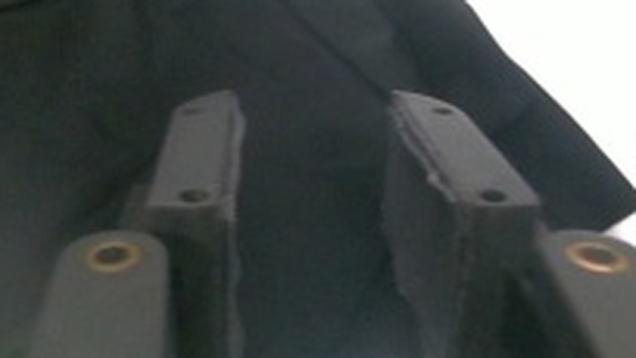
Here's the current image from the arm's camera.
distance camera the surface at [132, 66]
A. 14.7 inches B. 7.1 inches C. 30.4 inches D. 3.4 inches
B
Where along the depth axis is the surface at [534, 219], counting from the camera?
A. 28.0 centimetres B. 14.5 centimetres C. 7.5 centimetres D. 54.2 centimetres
C
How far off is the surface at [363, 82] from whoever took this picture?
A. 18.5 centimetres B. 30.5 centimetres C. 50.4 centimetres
A
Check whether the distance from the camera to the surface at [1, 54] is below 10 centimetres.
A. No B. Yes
A
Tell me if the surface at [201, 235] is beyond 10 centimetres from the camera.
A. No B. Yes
A
